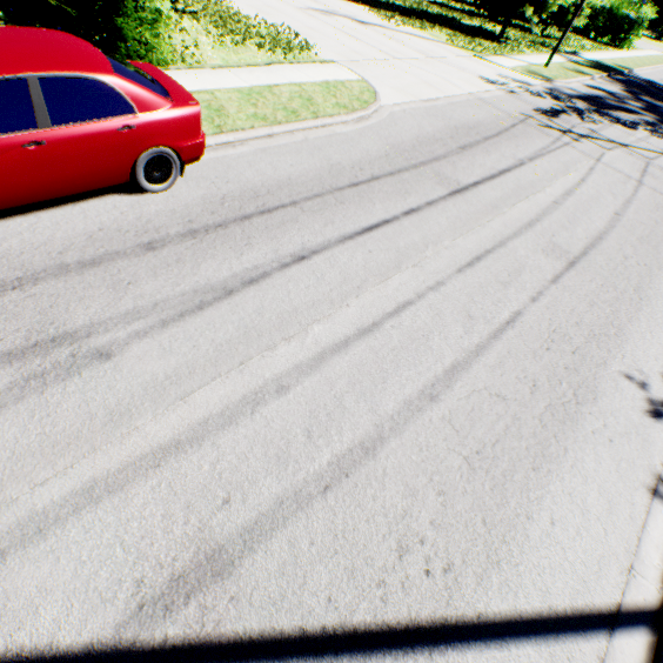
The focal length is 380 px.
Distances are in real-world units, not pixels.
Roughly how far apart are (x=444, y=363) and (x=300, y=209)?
352 centimetres

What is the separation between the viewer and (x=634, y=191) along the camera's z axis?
35.9 ft

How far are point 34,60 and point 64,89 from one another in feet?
1.21

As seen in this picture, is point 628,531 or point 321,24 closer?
point 628,531

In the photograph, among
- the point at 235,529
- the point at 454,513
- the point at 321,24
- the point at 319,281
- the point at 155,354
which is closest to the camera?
the point at 235,529

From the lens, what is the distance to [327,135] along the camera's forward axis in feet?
28.4

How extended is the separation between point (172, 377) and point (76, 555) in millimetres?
1641

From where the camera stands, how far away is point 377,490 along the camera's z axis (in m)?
3.59

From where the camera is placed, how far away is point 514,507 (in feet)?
12.6

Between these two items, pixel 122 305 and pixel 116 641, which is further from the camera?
pixel 122 305

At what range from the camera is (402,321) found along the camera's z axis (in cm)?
520

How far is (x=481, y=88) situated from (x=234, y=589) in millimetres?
17199

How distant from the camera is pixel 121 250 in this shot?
4.79 meters

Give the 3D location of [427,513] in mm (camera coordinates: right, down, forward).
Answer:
(896, 1718, 3572)

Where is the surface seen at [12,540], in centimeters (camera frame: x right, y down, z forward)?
(-236, 154, 266)

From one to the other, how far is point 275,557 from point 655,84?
36390 mm

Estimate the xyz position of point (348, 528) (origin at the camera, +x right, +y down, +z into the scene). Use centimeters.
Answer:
(14, 174, 330)

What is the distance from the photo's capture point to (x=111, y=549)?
109 inches

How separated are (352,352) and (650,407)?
4.22 meters

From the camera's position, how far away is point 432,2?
27.6 metres

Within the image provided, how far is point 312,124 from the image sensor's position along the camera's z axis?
861 cm

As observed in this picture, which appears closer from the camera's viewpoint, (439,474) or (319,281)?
(439,474)

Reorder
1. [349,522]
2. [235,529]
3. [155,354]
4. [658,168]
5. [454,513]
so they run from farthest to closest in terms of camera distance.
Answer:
1. [658,168]
2. [155,354]
3. [454,513]
4. [349,522]
5. [235,529]
